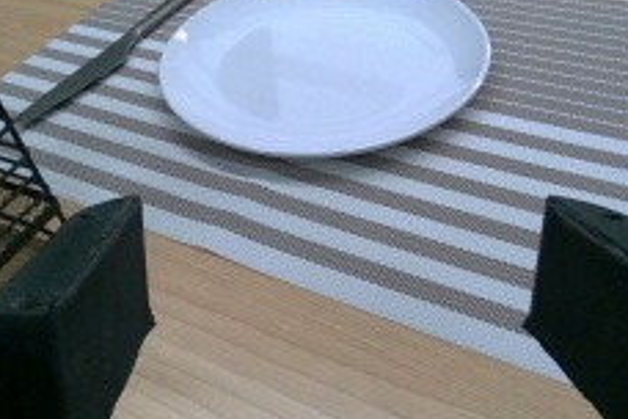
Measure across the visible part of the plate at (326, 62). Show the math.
Physical size ≈ 19.8 cm
Edges: (161, 63), (488, 63)
Size in the image = 488 - 161 = 327 px
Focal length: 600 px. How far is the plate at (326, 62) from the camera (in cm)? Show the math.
Distance from the camera = focal length · physical size / size in the image = 600 · 19.8 / 327 = 36.3 cm
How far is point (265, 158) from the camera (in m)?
0.33
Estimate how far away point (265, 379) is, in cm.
23.8
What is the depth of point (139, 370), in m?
0.25
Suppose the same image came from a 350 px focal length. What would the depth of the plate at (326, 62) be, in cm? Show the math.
Distance from the camera = focal length · physical size / size in the image = 350 · 19.8 / 327 = 21.2 cm
